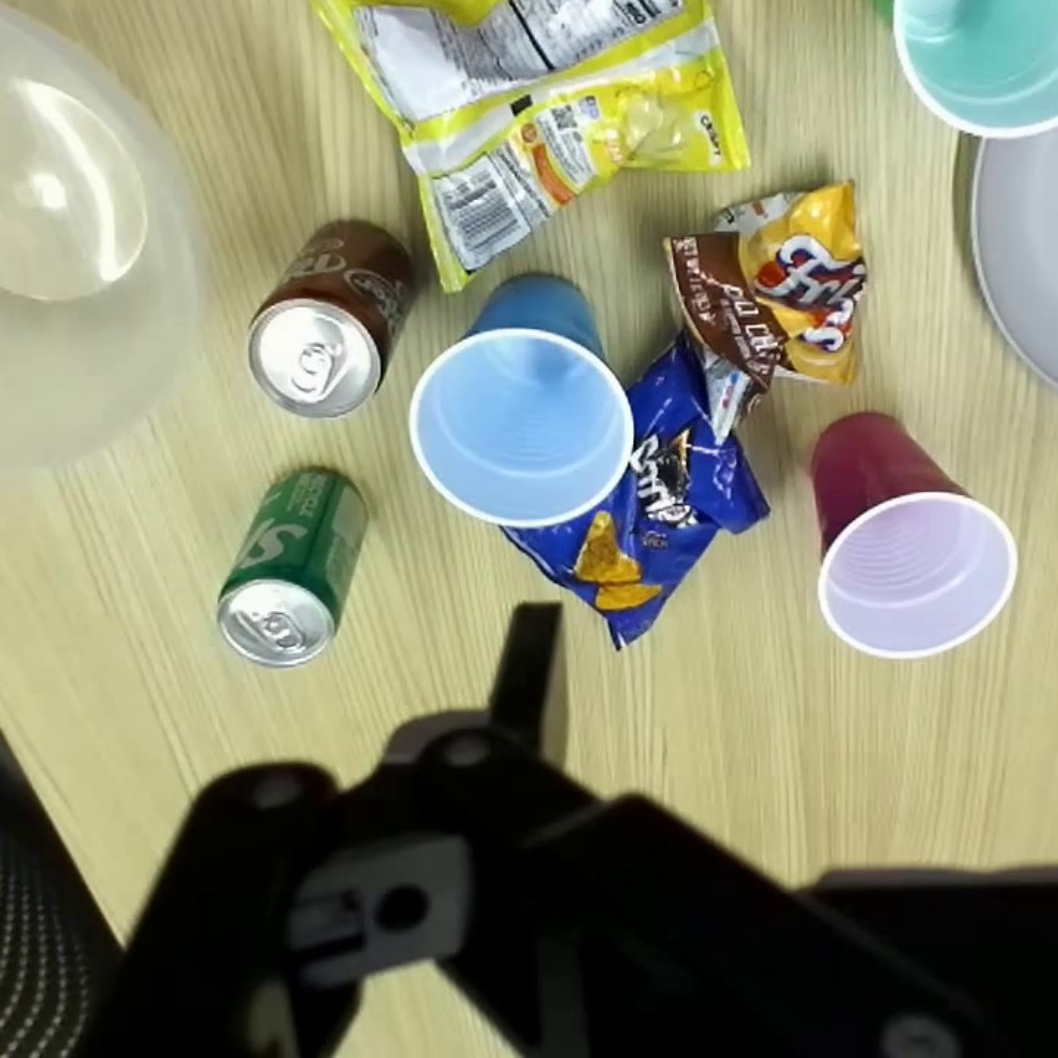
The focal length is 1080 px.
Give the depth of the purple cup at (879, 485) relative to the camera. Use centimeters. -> 50.6
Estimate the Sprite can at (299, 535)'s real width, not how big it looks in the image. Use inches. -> 2.1
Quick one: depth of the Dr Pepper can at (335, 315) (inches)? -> 17.1
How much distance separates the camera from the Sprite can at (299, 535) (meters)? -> 0.529
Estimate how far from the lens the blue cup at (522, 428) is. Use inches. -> 20.4
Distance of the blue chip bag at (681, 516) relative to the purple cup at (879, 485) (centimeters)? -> 10.6
